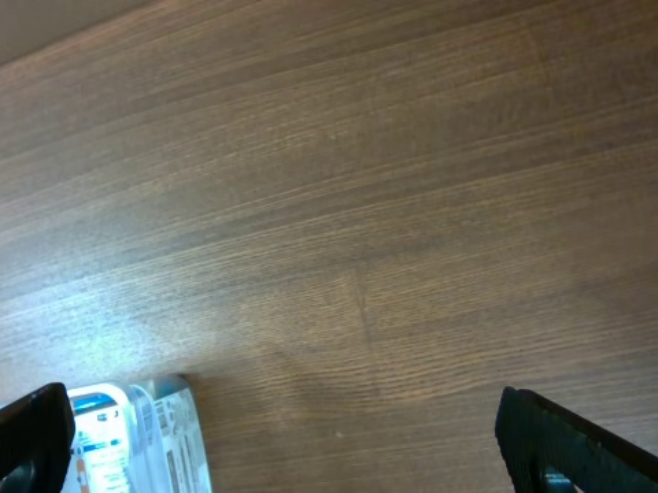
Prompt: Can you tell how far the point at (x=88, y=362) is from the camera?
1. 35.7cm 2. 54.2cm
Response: 1. 35.7cm

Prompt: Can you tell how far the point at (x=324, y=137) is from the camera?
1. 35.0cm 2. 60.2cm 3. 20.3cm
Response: 1. 35.0cm

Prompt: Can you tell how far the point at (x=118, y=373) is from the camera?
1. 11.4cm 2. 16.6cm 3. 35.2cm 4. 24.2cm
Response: 3. 35.2cm

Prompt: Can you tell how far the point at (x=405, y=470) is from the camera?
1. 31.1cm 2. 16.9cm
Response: 1. 31.1cm

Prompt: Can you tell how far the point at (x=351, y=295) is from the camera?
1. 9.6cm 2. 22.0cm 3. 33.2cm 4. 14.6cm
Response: 3. 33.2cm

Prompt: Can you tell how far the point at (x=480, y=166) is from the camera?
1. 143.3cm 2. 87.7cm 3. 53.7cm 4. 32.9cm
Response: 4. 32.9cm

